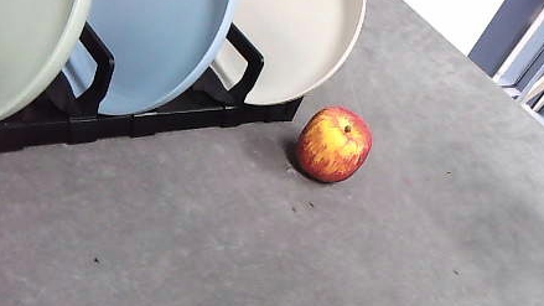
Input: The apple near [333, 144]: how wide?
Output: 6.8cm
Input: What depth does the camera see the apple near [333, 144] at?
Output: 54.5cm
